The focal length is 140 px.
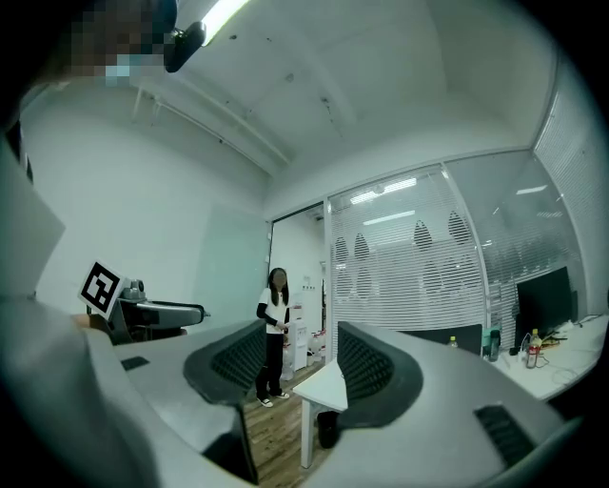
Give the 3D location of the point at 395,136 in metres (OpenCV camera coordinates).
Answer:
(1.026, -1.277, 1.216)

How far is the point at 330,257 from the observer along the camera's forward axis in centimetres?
134.8

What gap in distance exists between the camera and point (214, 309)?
1.298m

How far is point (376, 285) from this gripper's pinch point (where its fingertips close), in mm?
1177

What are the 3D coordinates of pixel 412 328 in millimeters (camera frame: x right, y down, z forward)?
(777, 568, 815)

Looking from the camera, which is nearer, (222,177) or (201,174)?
(201,174)

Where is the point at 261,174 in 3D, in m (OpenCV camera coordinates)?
(-0.791, -1.355, 2.373)

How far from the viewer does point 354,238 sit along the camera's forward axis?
4.311 feet

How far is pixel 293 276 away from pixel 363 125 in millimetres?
2650

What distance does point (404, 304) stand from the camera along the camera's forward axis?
0.912 m

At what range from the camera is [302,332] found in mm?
2144

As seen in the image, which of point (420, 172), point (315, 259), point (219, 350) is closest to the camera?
point (219, 350)

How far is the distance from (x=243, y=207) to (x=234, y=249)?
2.315 feet

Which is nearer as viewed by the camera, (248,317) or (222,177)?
(248,317)

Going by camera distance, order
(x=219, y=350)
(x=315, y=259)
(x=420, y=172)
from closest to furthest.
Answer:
(x=219, y=350) < (x=420, y=172) < (x=315, y=259)

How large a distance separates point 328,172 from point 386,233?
1.055m

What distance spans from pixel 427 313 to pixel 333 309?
0.757 m

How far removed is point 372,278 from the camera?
3.697 ft

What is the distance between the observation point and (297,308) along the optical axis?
2.272m

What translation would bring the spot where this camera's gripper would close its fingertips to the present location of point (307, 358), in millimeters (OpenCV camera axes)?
(60, 1825, 2015)

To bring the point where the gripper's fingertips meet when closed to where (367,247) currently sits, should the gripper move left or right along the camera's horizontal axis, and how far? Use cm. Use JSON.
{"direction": "right", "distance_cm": 57.2}

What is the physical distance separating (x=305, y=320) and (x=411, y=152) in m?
2.863

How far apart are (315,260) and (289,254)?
93.1cm

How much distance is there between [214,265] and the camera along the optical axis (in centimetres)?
141.2

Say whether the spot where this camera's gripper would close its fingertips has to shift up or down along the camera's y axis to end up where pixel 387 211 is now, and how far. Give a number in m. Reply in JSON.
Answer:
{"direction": "up", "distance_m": 0.401}

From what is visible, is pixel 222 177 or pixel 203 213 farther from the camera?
pixel 222 177

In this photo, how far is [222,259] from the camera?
1.482 metres
